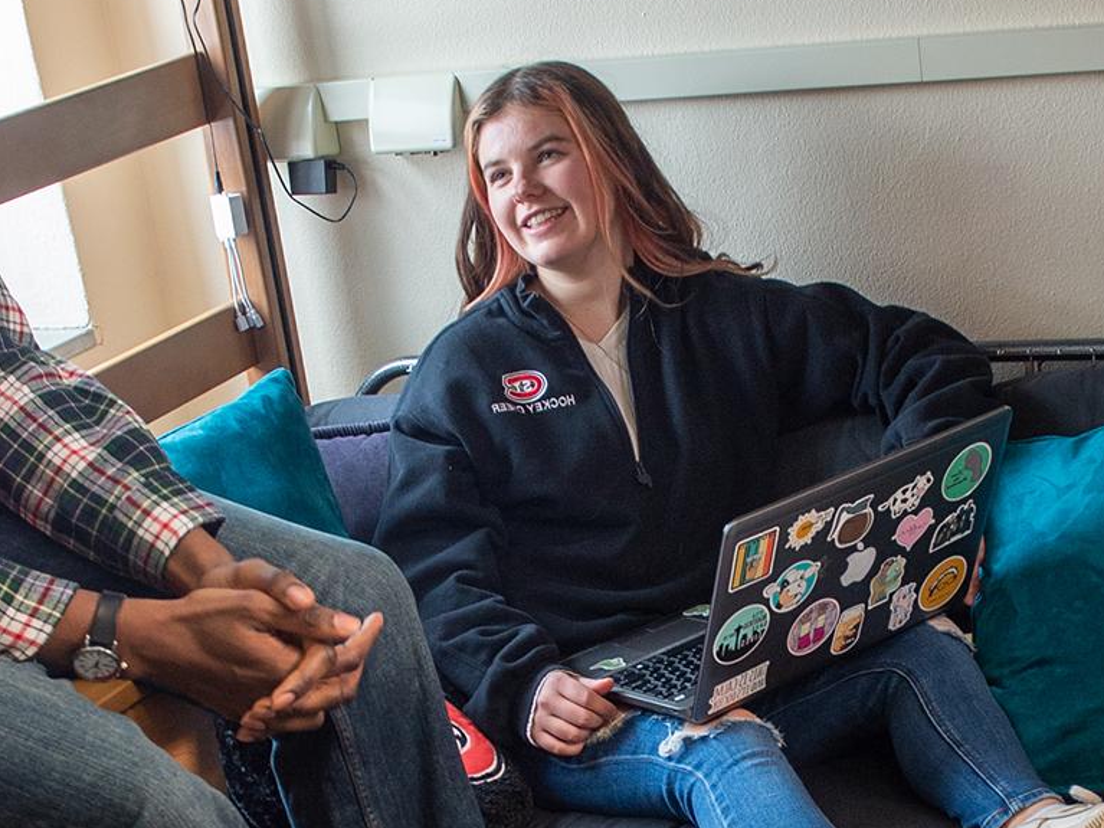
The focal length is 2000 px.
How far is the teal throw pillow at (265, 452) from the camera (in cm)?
235.5
